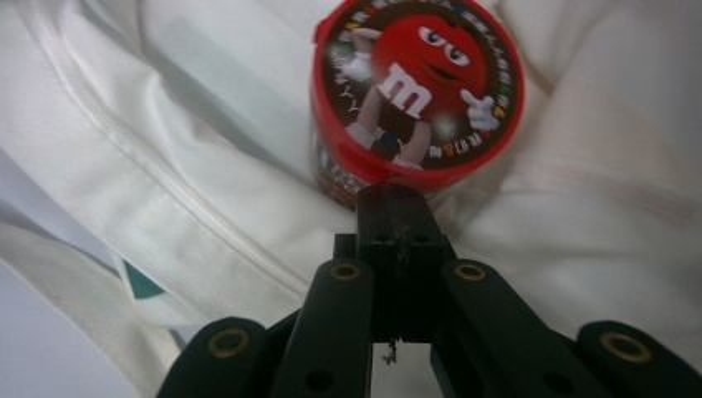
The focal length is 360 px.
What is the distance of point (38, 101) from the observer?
0.428ft

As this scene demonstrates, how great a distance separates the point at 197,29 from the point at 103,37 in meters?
0.056

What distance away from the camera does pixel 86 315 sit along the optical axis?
14.9cm

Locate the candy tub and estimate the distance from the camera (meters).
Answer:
[414,95], 0.106 meters

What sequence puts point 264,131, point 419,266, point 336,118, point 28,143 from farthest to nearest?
1. point 264,131
2. point 28,143
3. point 336,118
4. point 419,266

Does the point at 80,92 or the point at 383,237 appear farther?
the point at 80,92

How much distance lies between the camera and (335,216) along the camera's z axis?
15.3 centimetres

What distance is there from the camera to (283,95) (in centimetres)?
18.0

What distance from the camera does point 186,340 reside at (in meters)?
0.152

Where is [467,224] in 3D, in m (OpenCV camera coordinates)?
(0.056, 0.012, 0.171)

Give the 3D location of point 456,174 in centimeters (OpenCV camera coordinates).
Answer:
(3.0, -0.7, 10.3)

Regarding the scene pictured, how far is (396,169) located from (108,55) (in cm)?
11.7

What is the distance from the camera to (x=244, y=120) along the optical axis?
175mm

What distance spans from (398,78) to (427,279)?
0.060 meters

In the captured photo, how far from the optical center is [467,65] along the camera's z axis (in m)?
0.110

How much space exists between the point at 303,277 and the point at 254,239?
26mm

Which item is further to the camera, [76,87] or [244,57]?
[244,57]

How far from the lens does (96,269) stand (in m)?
0.153
